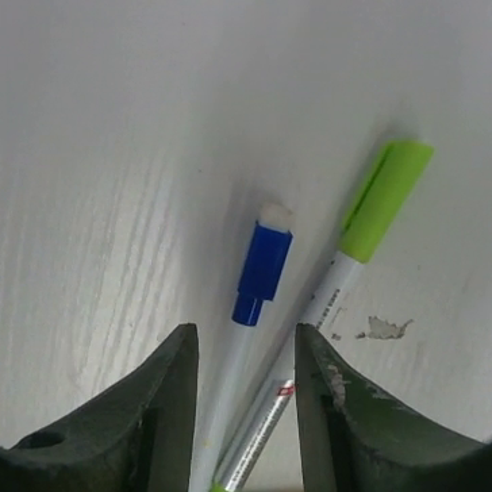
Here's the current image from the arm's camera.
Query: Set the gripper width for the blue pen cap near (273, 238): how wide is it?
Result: Roughly 0.5 inches
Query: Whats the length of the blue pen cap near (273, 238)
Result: Roughly 1.6 inches
